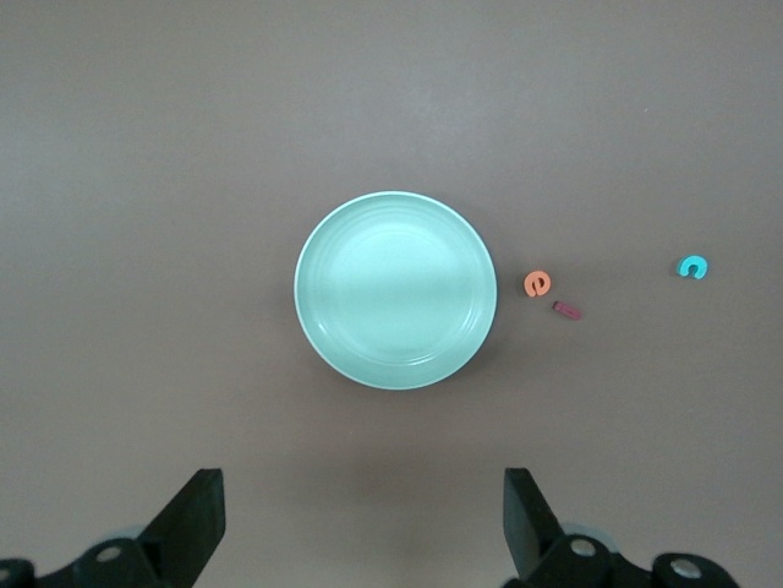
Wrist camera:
Looking at this frame, how far are the fingertips from the green plate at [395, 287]? No need to be exact. Write numbers in words.
thirty-three centimetres

